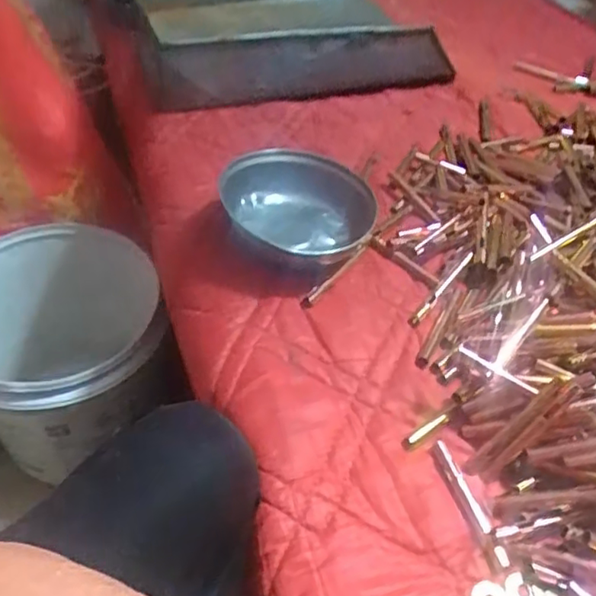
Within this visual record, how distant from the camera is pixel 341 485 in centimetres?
40.6

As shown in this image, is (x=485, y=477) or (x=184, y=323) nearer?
(x=485, y=477)

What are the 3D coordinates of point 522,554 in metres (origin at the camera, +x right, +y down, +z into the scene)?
(0.140, 0.159, 0.377)

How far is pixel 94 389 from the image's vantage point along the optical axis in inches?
26.26

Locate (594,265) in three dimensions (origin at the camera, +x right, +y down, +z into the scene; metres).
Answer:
(0.246, -0.027, 0.504)

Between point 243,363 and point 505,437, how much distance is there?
194mm

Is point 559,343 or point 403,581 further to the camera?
point 559,343

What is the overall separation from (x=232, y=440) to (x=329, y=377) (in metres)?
0.111

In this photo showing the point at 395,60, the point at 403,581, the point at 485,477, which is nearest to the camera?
the point at 403,581

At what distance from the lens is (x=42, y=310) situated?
0.834 meters

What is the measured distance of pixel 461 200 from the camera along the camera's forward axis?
573mm

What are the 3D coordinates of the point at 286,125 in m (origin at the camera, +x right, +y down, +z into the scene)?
(-0.014, -0.201, 0.705)

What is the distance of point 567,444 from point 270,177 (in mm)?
337

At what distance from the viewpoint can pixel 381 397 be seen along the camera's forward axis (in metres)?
0.456

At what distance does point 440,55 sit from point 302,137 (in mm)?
187

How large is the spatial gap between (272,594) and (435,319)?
24.9cm

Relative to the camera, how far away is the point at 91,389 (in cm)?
66.6

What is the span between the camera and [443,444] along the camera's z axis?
0.421m

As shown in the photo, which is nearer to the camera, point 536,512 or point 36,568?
point 36,568

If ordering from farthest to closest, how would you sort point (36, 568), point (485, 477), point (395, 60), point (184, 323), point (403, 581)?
point (395, 60)
point (184, 323)
point (485, 477)
point (403, 581)
point (36, 568)

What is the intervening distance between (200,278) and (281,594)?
0.882 feet

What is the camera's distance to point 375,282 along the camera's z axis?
52.4cm

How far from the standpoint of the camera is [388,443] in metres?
0.430
